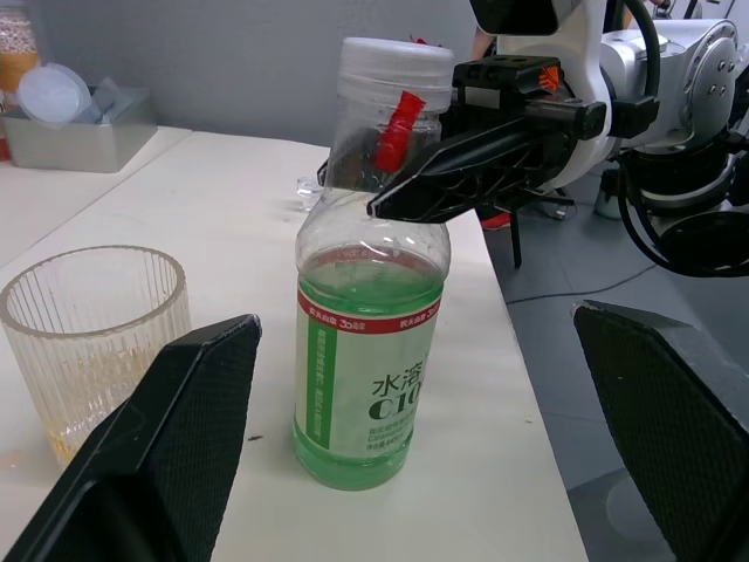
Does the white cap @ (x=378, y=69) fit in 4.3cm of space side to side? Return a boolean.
true
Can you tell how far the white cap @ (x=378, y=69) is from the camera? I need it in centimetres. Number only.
14.4
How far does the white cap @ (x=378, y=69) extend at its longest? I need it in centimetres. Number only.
3.7
